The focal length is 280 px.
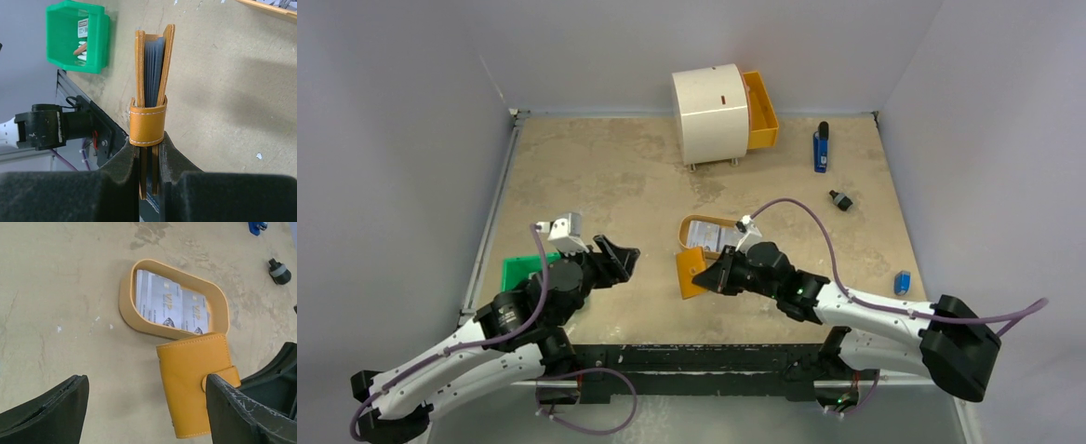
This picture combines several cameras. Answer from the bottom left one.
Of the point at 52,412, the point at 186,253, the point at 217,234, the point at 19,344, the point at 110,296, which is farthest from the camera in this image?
the point at 217,234

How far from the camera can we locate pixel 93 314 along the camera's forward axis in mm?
375

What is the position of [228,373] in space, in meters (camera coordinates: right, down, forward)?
(0.086, 0.043, 0.288)

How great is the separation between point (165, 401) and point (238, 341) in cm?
21.4

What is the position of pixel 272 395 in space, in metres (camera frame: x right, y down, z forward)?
(0.130, 0.065, 0.281)

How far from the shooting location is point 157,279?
422 millimetres

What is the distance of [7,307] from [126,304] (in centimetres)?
14.3

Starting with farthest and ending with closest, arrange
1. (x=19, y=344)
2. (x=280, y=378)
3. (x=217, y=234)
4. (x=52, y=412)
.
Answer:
(x=217, y=234) → (x=19, y=344) → (x=280, y=378) → (x=52, y=412)

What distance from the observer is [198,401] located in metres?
0.289

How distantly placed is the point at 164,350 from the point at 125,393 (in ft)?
0.350

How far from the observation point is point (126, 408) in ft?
1.197

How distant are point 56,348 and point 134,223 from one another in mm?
255

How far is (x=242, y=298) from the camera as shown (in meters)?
0.572

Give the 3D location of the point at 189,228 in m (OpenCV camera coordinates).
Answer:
(0.080, -0.206, 0.538)

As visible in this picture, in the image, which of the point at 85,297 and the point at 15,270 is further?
the point at 85,297

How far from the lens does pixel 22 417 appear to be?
86mm

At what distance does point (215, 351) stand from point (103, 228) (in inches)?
10.39

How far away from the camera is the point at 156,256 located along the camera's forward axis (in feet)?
1.539

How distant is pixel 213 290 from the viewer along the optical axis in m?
0.473

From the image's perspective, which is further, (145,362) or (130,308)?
(145,362)

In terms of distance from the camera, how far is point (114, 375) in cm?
36.8

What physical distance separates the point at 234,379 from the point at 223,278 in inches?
12.54

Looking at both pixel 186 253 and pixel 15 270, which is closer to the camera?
pixel 15 270
